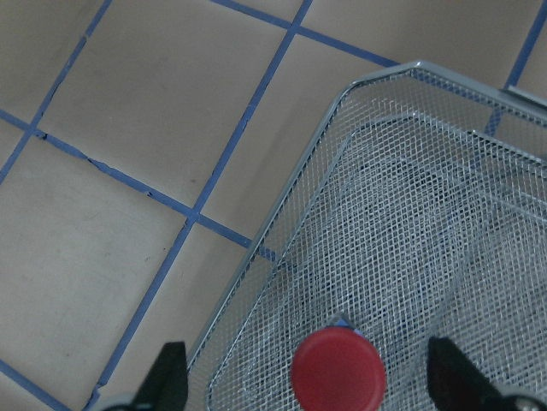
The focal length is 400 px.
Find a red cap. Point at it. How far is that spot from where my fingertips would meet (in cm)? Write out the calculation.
Where the fingertips would meet: pixel (304, 348), depth ≈ 16.0 cm
Red cap: pixel (337, 372), depth ≈ 16.1 cm
Ahead = object depth − fingertip depth = 16.1 − 16.0 = 0.1 cm
Right of the fingertips ≈ 1.3 cm
Down from the fingertips ≈ 1.0 cm
Total distance = √(ahead² + right² + down²) = √(0.1² + 1.3² + 1.0²) = 1.6 cm
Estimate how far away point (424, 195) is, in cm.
36.6
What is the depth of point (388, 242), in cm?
36.5
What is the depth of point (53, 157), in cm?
46.6
